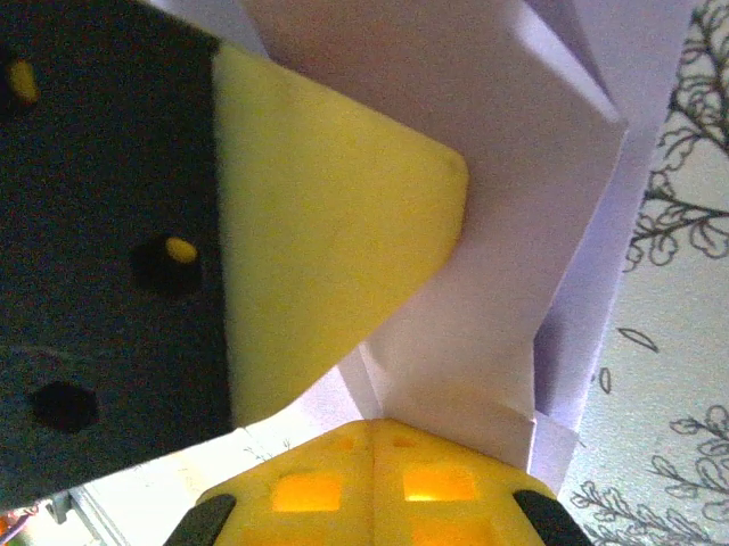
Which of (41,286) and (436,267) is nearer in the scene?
(41,286)

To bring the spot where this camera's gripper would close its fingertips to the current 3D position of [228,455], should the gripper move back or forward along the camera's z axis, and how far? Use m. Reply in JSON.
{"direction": "forward", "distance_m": 0.048}

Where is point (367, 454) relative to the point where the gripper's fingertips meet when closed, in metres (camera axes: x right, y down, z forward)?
(-0.001, -0.005, -0.019)

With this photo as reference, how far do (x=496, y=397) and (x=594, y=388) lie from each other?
0.56 inches

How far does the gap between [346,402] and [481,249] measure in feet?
0.165

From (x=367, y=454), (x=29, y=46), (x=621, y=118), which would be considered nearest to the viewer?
(x=29, y=46)

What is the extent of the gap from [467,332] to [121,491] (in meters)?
0.246

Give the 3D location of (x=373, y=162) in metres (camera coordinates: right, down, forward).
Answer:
(0.001, -0.011, 0.043)

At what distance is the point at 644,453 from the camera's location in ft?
0.203

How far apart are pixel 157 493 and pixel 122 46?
0.216 metres

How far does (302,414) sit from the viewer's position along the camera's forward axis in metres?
0.110

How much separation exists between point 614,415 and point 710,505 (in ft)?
0.051

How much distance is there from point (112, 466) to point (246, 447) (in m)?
0.096

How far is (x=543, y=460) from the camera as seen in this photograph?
0.072 m

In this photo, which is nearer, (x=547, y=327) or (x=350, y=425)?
(x=547, y=327)

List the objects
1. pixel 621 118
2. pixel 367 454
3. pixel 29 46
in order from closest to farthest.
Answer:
pixel 29 46
pixel 621 118
pixel 367 454

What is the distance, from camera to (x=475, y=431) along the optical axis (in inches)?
2.93

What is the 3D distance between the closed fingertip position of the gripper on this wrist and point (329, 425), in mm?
15

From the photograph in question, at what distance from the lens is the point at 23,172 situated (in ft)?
0.103

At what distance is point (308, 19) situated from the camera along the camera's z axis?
71 mm

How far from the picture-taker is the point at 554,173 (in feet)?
0.182

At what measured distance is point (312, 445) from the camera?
3.08 inches

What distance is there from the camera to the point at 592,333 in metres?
0.061

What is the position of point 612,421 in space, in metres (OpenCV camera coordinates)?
(0.035, 0.021, 0.063)

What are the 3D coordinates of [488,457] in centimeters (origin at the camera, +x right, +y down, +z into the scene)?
(2.0, 3.0, 7.2)

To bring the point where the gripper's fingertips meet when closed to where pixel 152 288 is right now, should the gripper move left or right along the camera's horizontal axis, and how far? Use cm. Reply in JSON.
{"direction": "left", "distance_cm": 1.9}

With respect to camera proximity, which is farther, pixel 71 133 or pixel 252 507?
pixel 252 507
